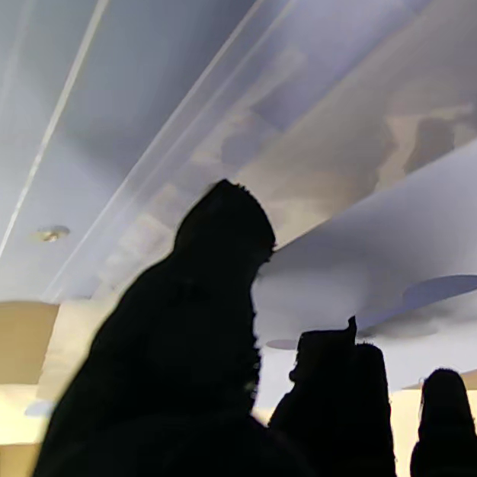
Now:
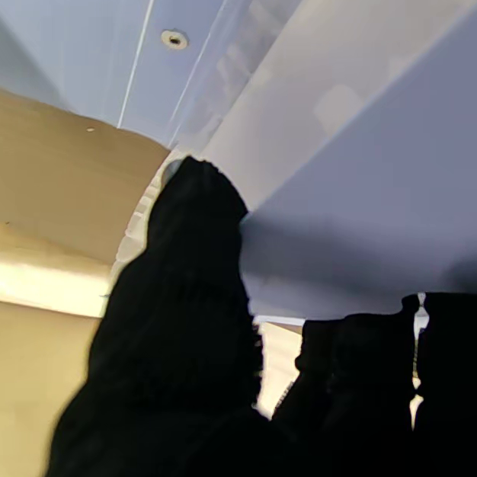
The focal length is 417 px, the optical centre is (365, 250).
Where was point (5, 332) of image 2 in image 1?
out of view
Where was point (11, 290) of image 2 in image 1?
out of view
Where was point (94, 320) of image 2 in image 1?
out of view
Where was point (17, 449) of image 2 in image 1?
out of view
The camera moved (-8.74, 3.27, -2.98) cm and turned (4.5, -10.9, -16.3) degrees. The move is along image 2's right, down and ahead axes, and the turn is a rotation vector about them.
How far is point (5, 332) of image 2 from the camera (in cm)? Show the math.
Same point in image 1: out of view, so can't triangulate
Estimated depth ≈ 48.7 cm
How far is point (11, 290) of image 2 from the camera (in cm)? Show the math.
Same point in image 1: out of view, so can't triangulate
Estimated depth ≈ 51.8 cm
